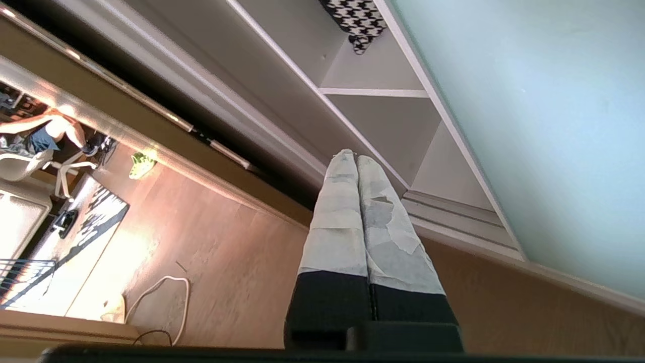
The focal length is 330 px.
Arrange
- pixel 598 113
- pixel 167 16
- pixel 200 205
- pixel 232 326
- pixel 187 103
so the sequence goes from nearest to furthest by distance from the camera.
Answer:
pixel 598 113 → pixel 167 16 → pixel 187 103 → pixel 232 326 → pixel 200 205

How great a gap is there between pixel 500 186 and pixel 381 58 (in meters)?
0.303

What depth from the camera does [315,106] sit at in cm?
63.4

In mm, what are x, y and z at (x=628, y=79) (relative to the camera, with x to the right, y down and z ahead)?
(183, -63, 194)

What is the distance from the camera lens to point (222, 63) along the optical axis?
49.9 cm

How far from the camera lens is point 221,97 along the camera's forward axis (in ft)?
1.664

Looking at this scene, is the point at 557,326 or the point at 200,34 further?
the point at 557,326

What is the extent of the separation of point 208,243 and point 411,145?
42.95 inches

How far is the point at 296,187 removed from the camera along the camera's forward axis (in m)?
0.833

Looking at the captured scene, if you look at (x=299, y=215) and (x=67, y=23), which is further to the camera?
(x=299, y=215)

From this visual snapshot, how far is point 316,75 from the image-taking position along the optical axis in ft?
1.958

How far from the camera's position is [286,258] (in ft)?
3.822

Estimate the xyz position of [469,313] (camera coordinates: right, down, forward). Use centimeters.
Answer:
(33.6, 30.5, 75.0)

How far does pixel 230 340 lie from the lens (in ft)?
3.775

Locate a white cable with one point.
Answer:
(187, 296)

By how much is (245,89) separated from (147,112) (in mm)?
187

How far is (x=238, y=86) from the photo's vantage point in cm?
52.1

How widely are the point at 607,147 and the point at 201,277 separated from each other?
4.814 ft
